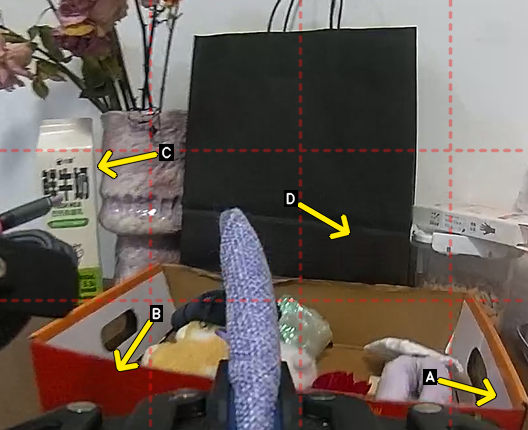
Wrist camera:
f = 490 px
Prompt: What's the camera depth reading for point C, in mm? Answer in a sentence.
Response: The z-distance from the camera to point C is 591 millimeters.

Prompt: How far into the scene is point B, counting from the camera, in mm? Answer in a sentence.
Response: Seen from the camera, point B lies at a depth of 289 millimeters.

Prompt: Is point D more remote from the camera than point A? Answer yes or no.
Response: Yes.

